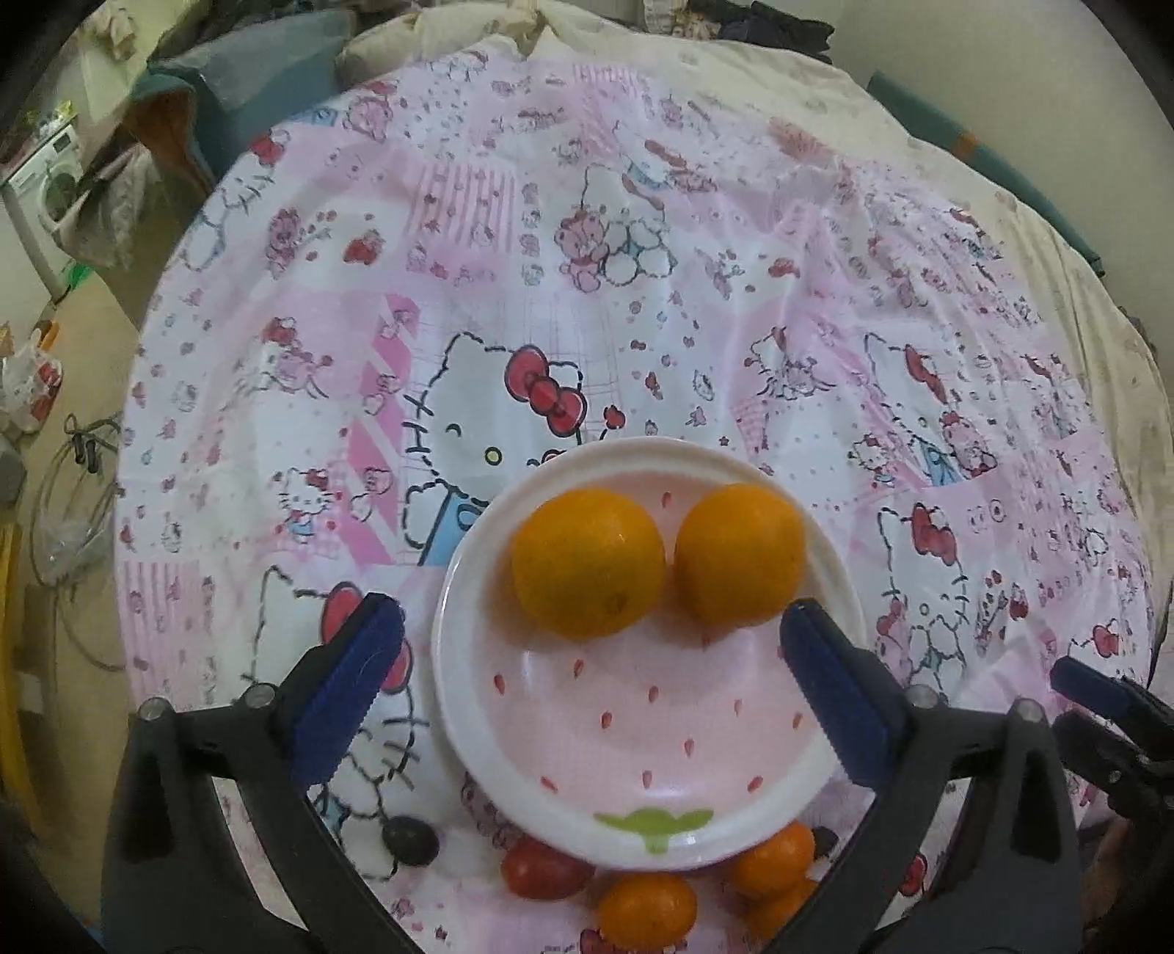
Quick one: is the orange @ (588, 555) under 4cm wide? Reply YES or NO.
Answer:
NO
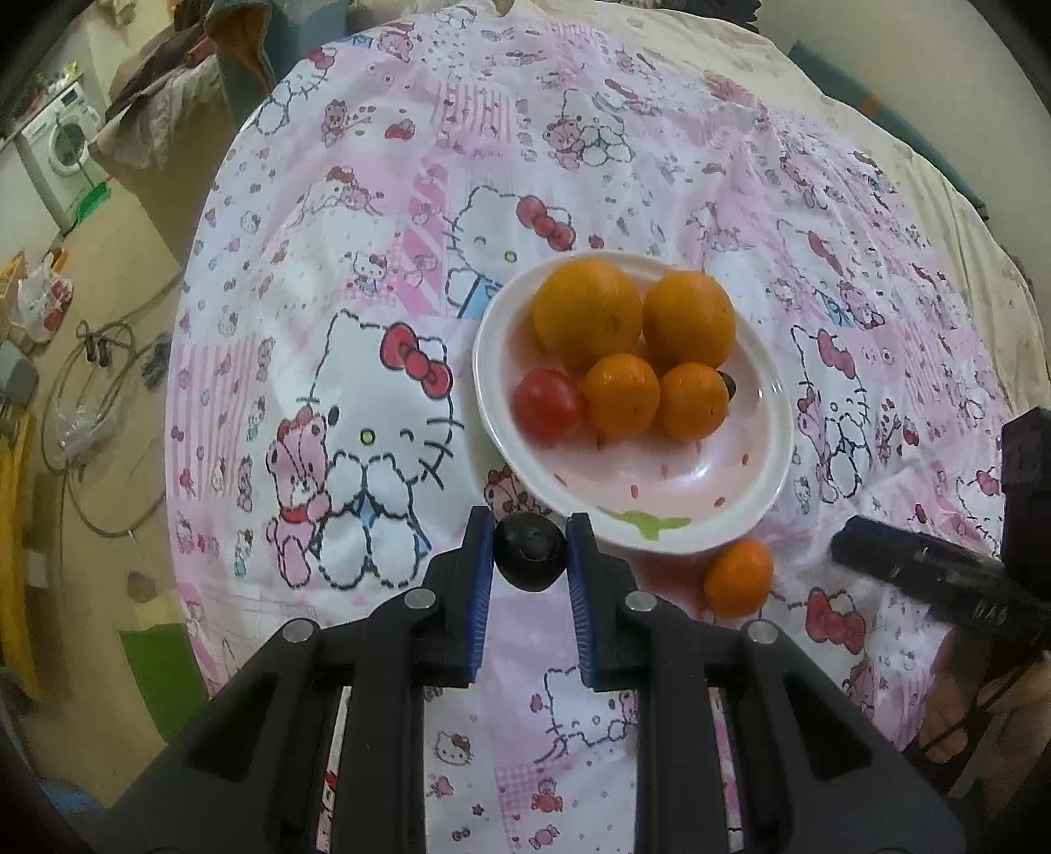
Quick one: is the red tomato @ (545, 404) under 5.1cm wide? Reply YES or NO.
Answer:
YES
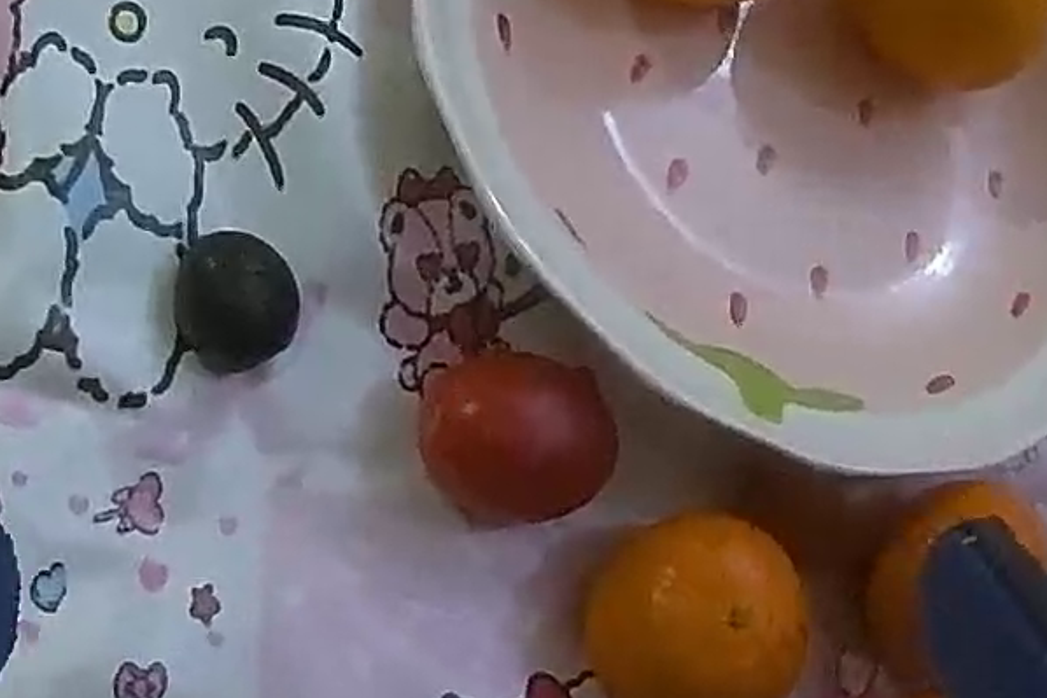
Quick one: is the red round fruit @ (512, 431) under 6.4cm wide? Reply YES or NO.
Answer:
YES
